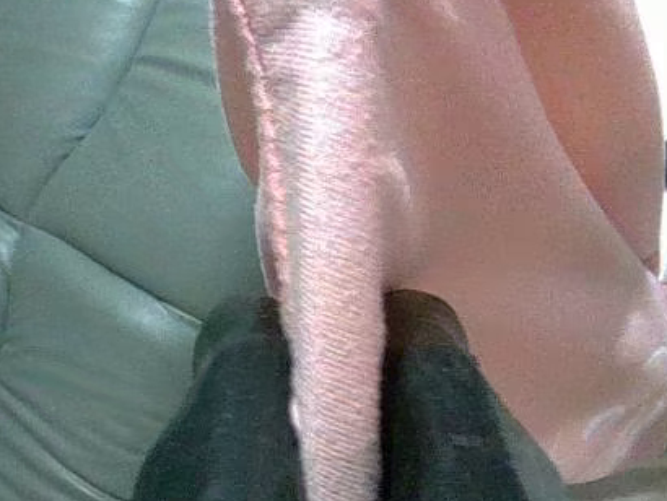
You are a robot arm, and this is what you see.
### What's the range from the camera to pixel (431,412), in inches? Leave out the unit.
2.4

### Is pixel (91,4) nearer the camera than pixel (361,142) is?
No

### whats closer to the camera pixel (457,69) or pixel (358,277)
pixel (358,277)

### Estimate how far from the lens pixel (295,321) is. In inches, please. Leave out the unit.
2.6

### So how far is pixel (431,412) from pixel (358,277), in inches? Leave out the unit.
0.6

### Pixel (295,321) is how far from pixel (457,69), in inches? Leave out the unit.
1.7

